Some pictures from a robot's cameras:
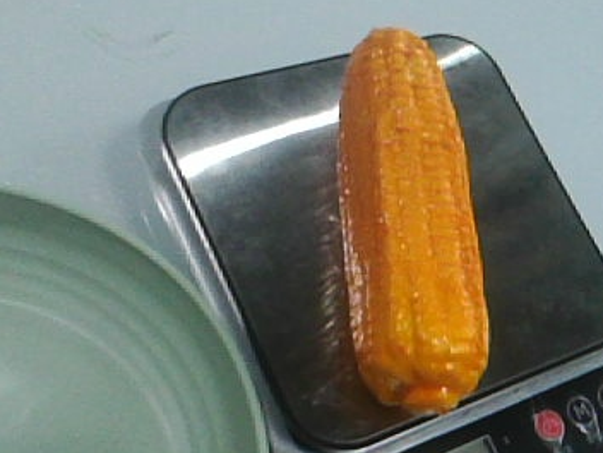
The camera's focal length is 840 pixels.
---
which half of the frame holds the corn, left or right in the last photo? right
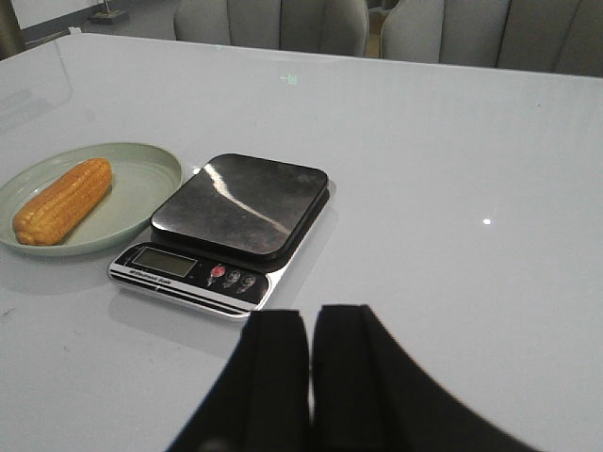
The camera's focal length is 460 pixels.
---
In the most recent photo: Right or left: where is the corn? left
